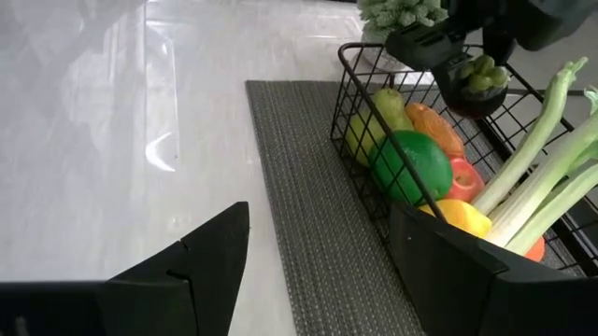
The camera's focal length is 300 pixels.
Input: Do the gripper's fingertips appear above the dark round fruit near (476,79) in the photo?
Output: no
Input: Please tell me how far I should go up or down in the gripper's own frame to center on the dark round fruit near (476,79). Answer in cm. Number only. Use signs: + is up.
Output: 3.1
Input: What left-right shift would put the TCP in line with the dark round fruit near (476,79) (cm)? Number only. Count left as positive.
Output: -16.8
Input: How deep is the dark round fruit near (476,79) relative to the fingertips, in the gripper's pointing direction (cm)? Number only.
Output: 21.4
